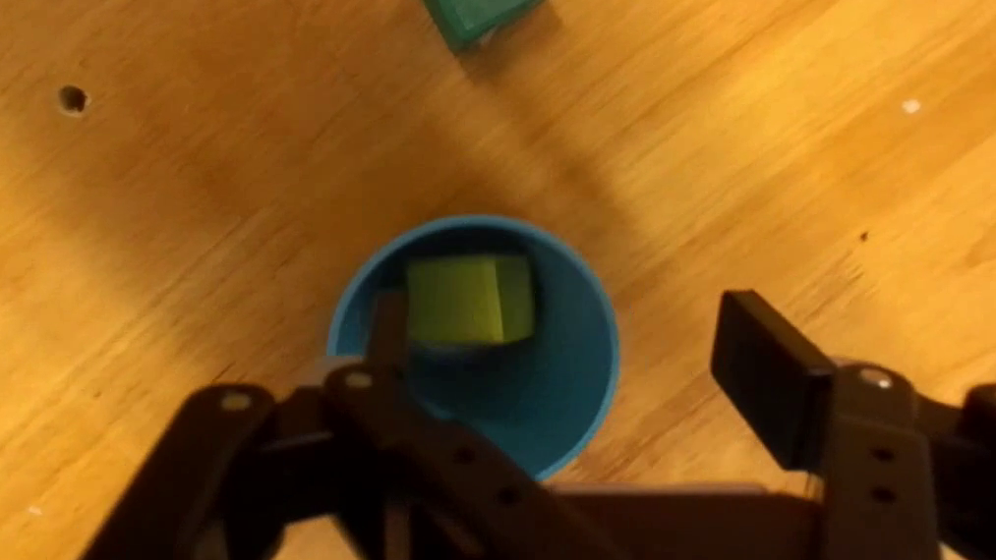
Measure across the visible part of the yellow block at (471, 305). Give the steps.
Real size ≈ 2.9 cm
Edges: (469, 255), (473, 348)
Apparent size = √((473 − 469)² + (348 − 255)²) = 93 px
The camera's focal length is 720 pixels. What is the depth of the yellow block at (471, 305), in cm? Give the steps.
Depth = focal length × real size ÷ apparent size = 720 × 2.9 ÷ 93 = 22.5 cm
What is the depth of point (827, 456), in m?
0.095
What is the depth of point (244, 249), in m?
0.258
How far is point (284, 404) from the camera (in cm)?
12.0
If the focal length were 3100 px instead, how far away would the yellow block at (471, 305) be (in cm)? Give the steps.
Depth = focal length × real size ÷ apparent size = 3100 × 2.9 ÷ 93 = 96.7 cm
